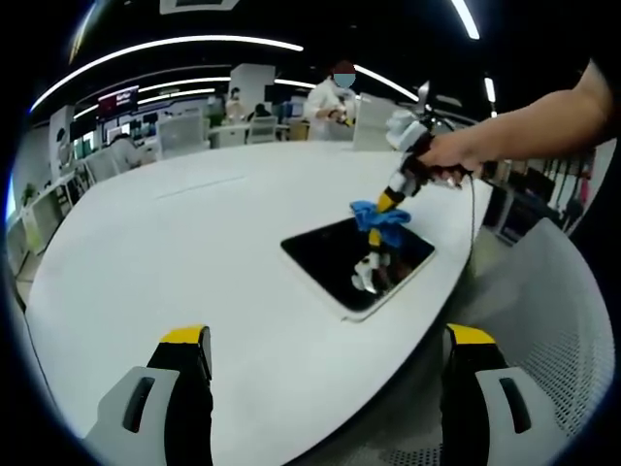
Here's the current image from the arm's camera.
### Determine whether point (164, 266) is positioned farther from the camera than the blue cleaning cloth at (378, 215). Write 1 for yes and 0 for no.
0

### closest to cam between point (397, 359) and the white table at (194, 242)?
point (397, 359)

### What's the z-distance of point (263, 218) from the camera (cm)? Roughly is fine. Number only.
37

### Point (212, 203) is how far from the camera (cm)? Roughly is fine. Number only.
41

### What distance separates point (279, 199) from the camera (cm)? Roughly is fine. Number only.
45

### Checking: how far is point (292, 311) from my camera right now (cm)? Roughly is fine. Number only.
21

